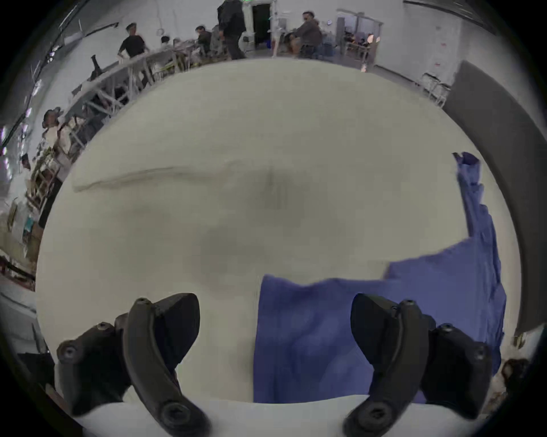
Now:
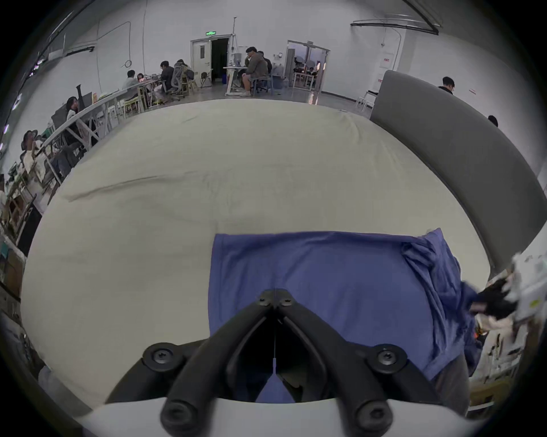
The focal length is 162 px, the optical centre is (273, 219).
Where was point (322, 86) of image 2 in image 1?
[375, 60]
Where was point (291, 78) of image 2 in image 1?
[342, 46]
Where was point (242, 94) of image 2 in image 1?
[290, 58]
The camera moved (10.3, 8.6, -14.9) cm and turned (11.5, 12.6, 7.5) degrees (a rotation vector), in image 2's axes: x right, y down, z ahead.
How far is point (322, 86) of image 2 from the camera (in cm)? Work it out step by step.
Match in image 1: (375, 60)
Lens distortion: too large to triangulate
Depth by eye ≈ 522.0 cm
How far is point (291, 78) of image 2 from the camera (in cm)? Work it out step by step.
Match in image 1: (342, 46)
Lens distortion: too large to triangulate
Depth by eye ≈ 480.4 cm
